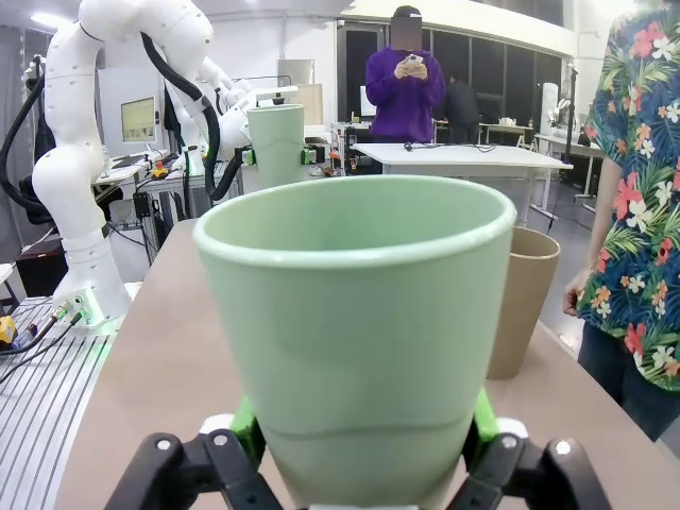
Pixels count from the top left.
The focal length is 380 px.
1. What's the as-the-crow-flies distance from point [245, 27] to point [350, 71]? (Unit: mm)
1825 mm
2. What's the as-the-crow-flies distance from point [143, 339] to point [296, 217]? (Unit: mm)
468 mm
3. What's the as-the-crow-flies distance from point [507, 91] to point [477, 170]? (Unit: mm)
5075 mm
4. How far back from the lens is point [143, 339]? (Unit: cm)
48.6 cm
